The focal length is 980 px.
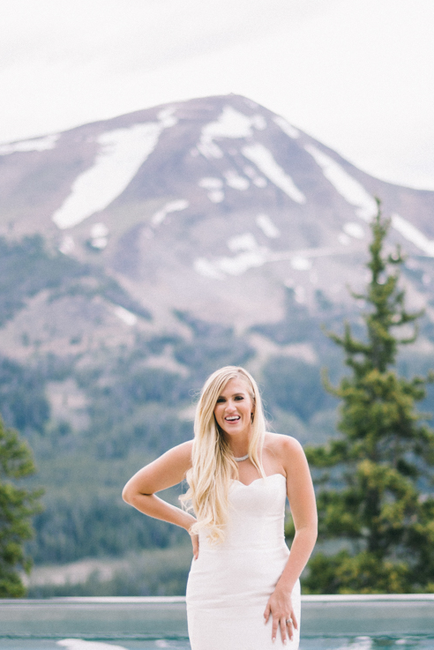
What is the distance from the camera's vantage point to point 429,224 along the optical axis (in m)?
69.3

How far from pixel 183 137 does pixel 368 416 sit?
66.4m

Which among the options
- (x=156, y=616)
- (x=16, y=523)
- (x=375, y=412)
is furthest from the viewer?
(x=16, y=523)

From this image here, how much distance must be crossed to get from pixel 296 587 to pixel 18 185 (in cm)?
7187

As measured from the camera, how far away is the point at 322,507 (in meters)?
16.4

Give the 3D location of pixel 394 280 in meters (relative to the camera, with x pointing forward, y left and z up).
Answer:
(17.27, -3.12, 0.77)

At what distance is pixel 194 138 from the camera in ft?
265

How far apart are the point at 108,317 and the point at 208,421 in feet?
185

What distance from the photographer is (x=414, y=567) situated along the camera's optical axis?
16.7m

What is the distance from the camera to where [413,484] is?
16.4 meters

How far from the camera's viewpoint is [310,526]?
3.01m

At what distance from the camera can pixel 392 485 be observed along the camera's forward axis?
15694mm

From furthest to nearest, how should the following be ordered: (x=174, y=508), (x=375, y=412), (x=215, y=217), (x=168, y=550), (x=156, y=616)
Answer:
(x=215, y=217)
(x=168, y=550)
(x=375, y=412)
(x=156, y=616)
(x=174, y=508)

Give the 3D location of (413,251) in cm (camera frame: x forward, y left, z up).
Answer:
(6479, -1292, 482)

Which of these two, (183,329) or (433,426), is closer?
(433,426)

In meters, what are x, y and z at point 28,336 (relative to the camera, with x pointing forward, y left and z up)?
(56.59, 10.73, -0.67)

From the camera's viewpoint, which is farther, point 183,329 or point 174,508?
point 183,329

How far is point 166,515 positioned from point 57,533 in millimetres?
37987

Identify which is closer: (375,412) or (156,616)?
(156,616)

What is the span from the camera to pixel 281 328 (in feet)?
186

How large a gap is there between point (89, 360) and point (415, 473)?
39.0m

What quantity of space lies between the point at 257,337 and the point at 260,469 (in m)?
52.6

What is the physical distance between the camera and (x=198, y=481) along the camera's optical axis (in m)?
2.96
